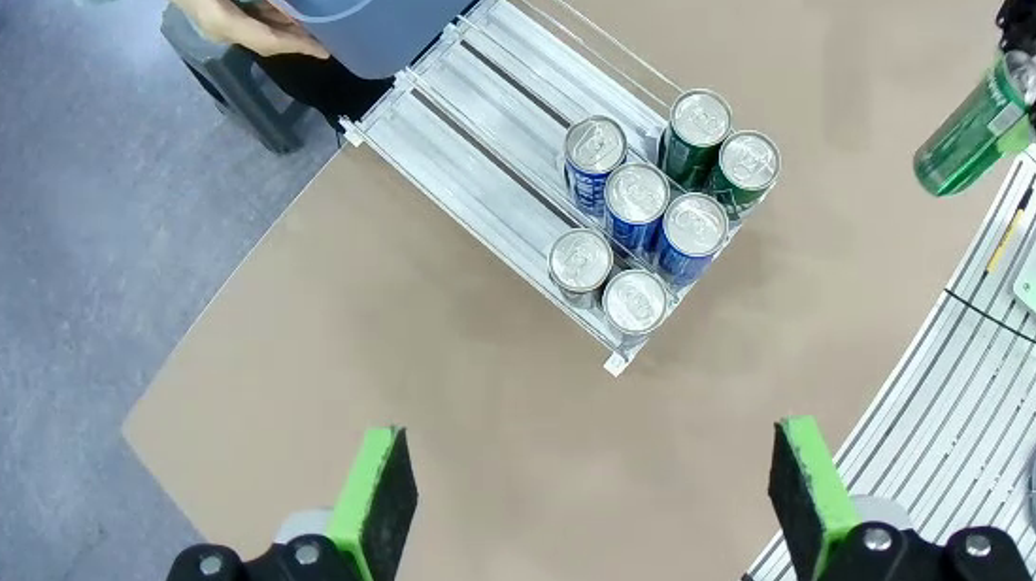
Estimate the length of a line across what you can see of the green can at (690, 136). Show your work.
Real span ≈ 4.4 cm
Endpoints: (667, 126), (717, 148)
Apparent span = √((717 − 667)² + (148 − 126)²) = 55 px
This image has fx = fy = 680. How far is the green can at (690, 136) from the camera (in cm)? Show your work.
Distance from the camera = focal length × real span / apparent span = 680 × 4.4 / 55 = 54.4 cm
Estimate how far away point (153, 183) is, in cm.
160.9
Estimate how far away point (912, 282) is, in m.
0.66
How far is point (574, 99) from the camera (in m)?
0.70
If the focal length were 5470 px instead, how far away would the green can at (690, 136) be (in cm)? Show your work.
Distance from the camera = focal length × real span / apparent span = 5470 × 4.4 / 55 = 437.6 cm
